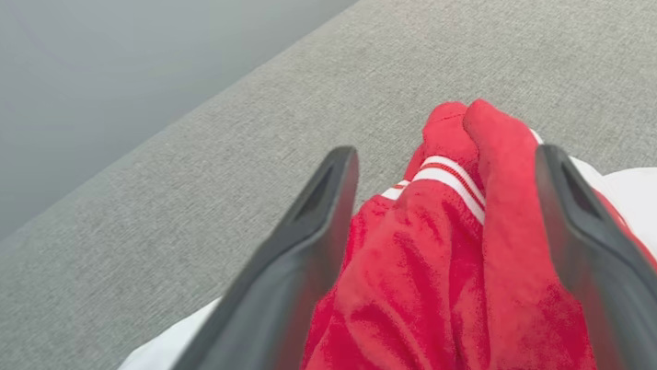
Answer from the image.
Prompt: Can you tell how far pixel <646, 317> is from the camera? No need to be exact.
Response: ~58 millimetres.

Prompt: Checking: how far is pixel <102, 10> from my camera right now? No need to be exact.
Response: ~453 millimetres.

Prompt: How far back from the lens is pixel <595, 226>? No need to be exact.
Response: ~73 millimetres.

